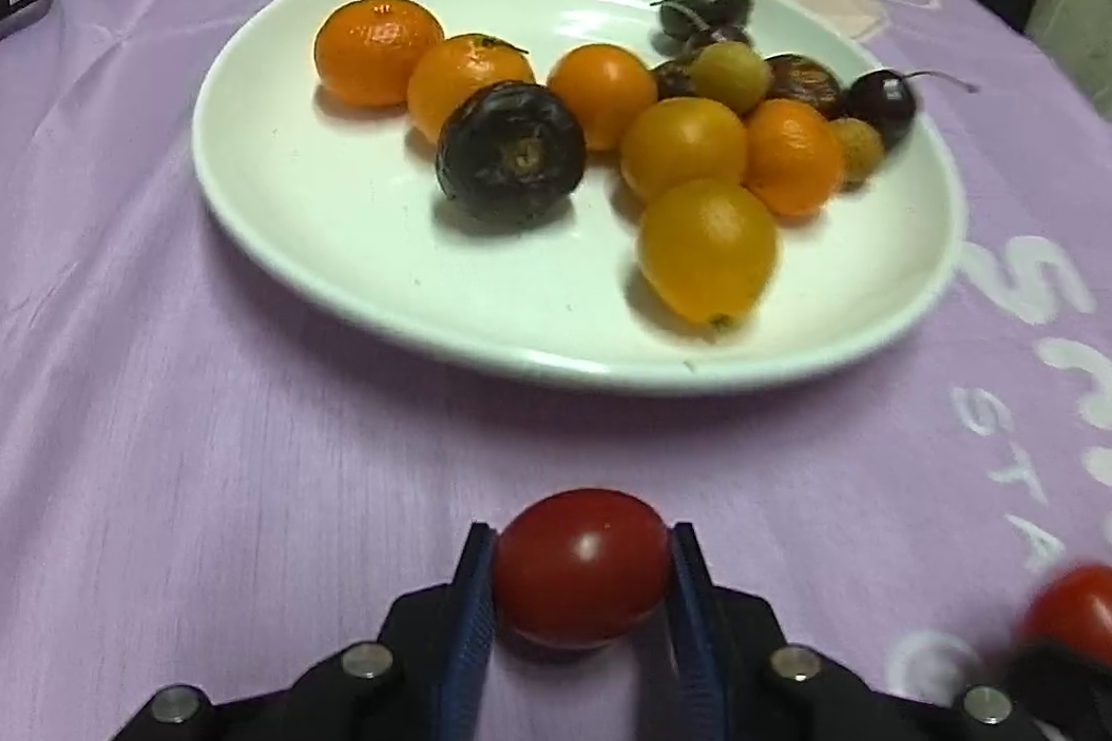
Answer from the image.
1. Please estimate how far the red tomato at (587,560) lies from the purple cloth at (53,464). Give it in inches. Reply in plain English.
5.3 inches
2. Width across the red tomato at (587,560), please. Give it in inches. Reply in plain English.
Probably around 1.2 inches.
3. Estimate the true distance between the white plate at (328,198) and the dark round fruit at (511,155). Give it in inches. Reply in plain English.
approx 2.3 inches
